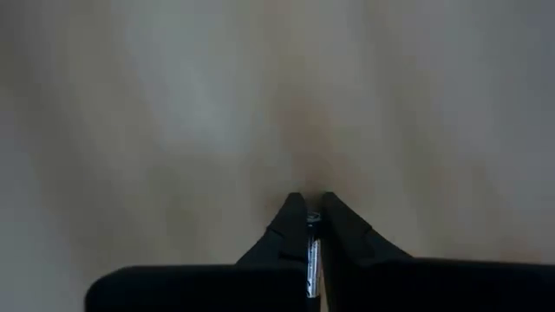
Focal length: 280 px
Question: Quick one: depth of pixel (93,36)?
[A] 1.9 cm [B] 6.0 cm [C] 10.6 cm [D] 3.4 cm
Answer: C

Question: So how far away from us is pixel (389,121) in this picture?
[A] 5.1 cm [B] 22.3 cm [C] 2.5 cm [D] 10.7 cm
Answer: D

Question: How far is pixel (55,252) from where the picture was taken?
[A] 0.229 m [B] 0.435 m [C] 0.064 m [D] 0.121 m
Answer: D

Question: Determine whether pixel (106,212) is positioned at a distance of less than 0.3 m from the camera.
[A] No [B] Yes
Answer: B

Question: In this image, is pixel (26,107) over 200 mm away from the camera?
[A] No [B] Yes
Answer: A

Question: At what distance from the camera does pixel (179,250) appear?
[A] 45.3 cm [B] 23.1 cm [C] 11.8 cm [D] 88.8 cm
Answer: C

